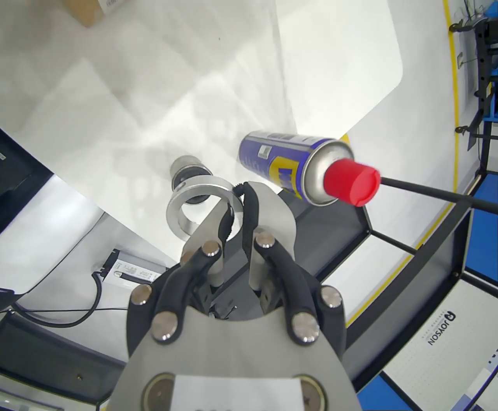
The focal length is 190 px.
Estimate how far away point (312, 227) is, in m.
0.702
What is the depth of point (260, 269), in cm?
8.6
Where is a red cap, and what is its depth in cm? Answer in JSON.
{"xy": [351, 181], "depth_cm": 13.4}
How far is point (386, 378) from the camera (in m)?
1.477
